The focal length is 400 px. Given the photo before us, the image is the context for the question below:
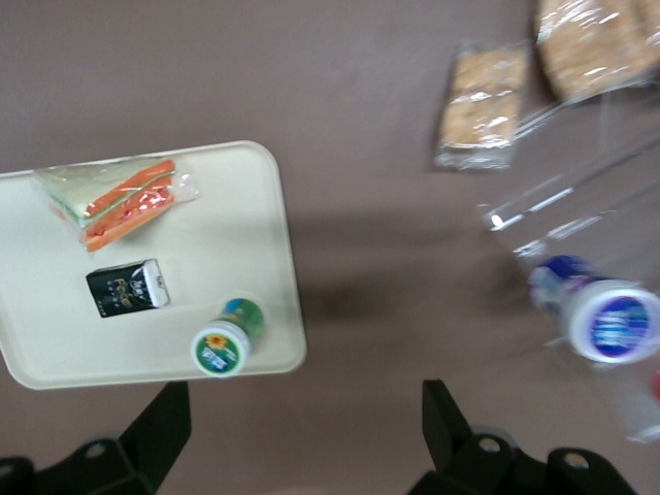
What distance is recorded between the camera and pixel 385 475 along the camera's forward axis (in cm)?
50.8

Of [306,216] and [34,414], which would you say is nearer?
[306,216]

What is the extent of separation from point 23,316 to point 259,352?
29.7cm

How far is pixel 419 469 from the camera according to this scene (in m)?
0.502

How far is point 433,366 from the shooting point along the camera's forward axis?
463 mm

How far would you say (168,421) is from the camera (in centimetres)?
12.2

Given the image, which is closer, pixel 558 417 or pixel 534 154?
pixel 534 154

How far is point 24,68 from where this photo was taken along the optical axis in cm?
40.9

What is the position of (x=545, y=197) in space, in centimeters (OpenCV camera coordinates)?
(21.6, -5.2, 40.5)

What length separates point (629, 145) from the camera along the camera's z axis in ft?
1.268

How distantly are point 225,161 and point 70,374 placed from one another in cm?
34.8

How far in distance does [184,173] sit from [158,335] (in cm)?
20.1

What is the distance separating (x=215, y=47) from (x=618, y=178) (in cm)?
42.3

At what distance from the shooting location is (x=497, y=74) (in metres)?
0.353

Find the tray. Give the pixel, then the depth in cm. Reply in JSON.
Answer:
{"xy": [155, 357], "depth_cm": 48.7}

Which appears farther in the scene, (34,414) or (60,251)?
(34,414)

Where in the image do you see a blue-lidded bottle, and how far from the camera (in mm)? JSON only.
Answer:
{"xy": [603, 320], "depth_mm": 262}

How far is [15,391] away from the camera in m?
0.516

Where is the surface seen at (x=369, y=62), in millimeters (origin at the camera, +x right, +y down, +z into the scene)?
(34, -181, 385)
